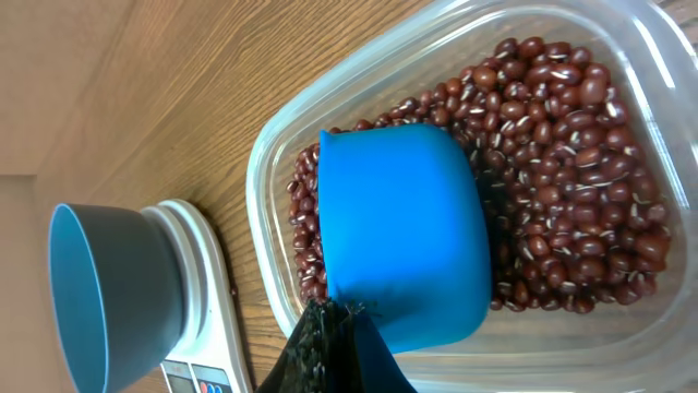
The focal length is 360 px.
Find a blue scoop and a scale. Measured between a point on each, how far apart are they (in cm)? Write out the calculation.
Blue scoop: at (406, 251), depth ≈ 10.3 cm
Scale: at (204, 369), depth ≈ 32.9 cm
Difference in the image plane ≈ 21.0 cm
Depth difference = 32.9 - 10.3 = 22.6 cm
Straight-line distance = sqrt(difference in the image plane^2 + depth difference^2) = sqrt(21.0^2 + 22.6^2) = 30.9 cm
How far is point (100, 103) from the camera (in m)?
0.522
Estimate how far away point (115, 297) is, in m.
0.243
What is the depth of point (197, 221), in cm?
31.9
